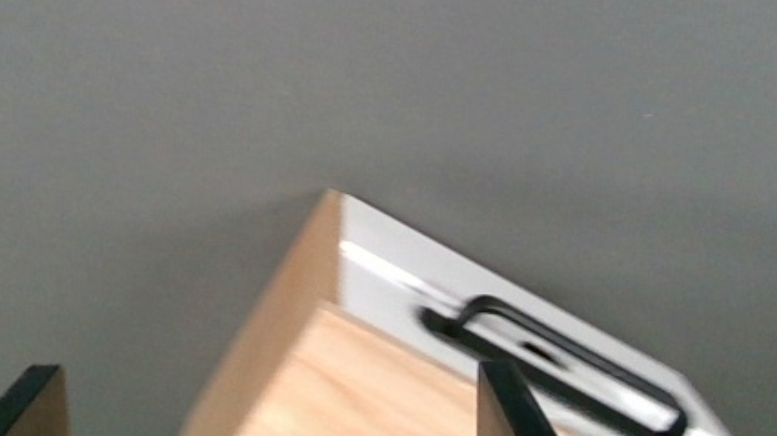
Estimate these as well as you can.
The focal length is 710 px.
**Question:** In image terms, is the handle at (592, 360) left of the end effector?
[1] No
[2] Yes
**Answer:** [1] No

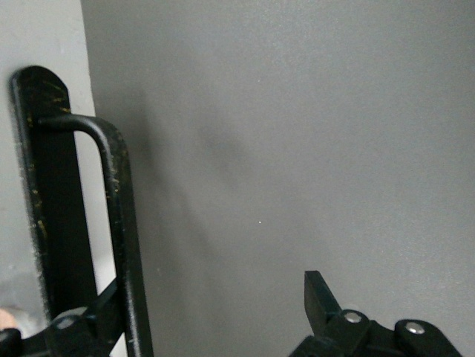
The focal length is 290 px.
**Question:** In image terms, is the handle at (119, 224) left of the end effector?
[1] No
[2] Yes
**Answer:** [2] Yes

